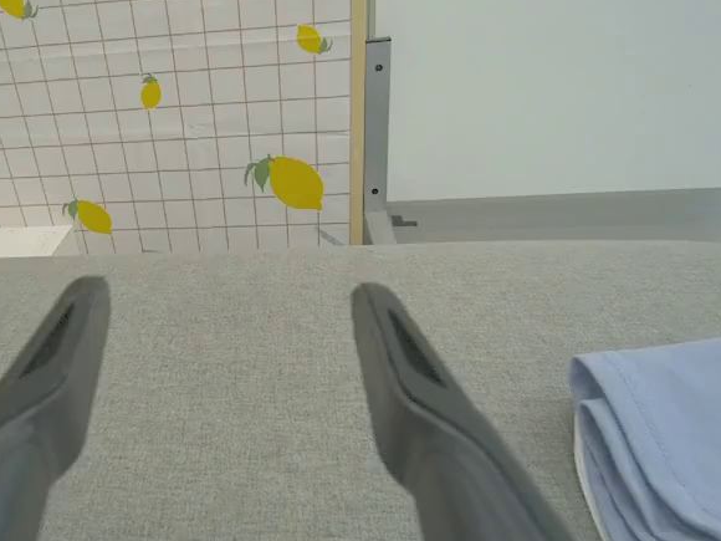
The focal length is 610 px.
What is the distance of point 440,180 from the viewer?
1.150 metres

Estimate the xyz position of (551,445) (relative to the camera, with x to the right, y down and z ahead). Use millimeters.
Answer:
(80, 75, 296)

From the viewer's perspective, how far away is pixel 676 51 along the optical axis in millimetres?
1064

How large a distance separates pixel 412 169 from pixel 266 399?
0.871m

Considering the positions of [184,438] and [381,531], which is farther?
[184,438]

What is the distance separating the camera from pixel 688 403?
0.908ft

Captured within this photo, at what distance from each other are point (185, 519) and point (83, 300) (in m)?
0.181

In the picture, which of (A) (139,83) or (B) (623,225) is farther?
(B) (623,225)

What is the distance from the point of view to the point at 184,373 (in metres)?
0.320

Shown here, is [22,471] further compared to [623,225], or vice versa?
[623,225]

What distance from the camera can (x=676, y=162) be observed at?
1.166 meters

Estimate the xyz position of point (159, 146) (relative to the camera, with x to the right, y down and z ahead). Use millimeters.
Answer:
(-296, -188, 885)

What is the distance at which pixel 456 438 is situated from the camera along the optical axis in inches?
3.25

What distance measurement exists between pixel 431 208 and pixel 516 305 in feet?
2.606

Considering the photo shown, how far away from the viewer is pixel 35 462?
0.237 ft

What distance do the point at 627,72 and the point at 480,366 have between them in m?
0.891

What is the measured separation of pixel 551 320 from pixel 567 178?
0.840 meters

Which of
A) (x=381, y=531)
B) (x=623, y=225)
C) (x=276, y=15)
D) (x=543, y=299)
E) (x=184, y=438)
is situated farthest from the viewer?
(x=623, y=225)

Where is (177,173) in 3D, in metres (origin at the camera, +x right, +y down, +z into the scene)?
(-0.276, -0.149, 0.911)

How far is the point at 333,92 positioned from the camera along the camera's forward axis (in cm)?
86.8

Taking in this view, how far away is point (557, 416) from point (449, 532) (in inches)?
9.87

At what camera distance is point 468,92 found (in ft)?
3.507

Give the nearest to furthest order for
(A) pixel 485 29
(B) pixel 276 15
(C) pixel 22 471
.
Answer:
(C) pixel 22 471
(B) pixel 276 15
(A) pixel 485 29
